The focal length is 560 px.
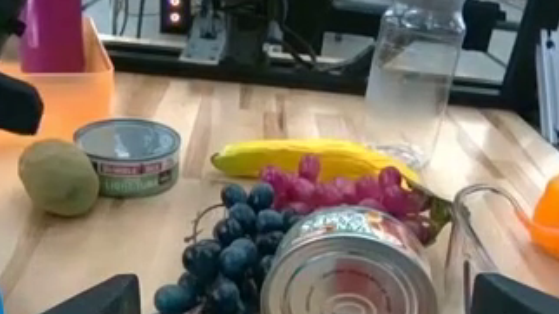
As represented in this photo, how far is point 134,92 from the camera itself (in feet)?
2.136

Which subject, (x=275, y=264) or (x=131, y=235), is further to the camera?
(x=131, y=235)

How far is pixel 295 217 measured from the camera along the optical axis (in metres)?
0.357

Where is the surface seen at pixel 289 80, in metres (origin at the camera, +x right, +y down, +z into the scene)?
(0.011, -0.097, 0.730)

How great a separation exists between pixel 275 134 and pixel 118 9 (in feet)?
2.024

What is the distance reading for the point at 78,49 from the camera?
50.7 cm

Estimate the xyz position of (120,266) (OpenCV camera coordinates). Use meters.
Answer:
(-0.101, 0.069, 0.348)

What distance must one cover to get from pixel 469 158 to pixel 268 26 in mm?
296

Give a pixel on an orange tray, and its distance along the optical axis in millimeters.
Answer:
[73,98], 487 millimeters

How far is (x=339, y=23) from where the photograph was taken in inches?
43.53

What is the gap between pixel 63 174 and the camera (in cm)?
38.4

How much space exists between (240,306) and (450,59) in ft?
1.084

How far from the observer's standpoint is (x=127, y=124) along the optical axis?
1.520 feet

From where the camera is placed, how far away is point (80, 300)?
8.9cm

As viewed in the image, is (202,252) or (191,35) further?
(191,35)

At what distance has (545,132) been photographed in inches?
26.88

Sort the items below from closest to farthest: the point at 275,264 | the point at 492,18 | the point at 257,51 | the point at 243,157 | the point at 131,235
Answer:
the point at 275,264 → the point at 131,235 → the point at 243,157 → the point at 257,51 → the point at 492,18

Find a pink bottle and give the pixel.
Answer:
(54, 26)

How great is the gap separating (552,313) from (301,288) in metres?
0.189
